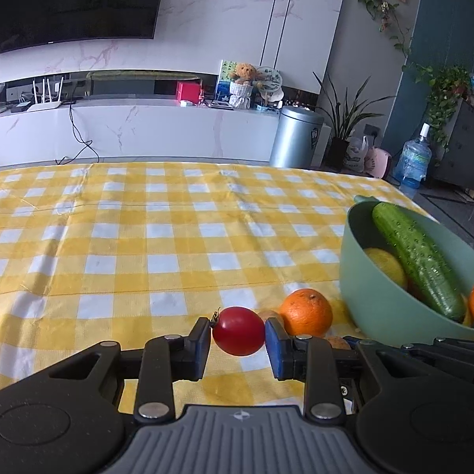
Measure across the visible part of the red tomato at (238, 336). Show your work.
Actual span ≈ 2.7 cm
Endpoints: (238, 307), (238, 356)
Span in pixels = 356 - 307 = 49 px
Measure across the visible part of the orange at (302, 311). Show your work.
Actual span ≈ 4.4 cm
Endpoints: (279, 311), (332, 313)
Span in pixels = √((332 - 279)² + (313 - 311)²) = 53 px
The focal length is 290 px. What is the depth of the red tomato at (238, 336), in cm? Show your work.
Distance = focal length × actual span / span in pixels = 290 × 2.7 / 49 = 16.0 cm
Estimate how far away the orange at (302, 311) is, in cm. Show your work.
Distance = focal length × actual span / span in pixels = 290 × 4.4 / 53 = 24.1 cm
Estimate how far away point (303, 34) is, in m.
1.53
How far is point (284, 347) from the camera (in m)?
0.11
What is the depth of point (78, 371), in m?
0.08
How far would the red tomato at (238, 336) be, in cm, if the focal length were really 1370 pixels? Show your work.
Distance = focal length × actual span / span in pixels = 1370 × 2.7 / 49 = 75.5 cm
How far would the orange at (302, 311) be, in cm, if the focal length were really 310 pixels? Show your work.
Distance = focal length × actual span / span in pixels = 310 × 4.4 / 53 = 25.7 cm
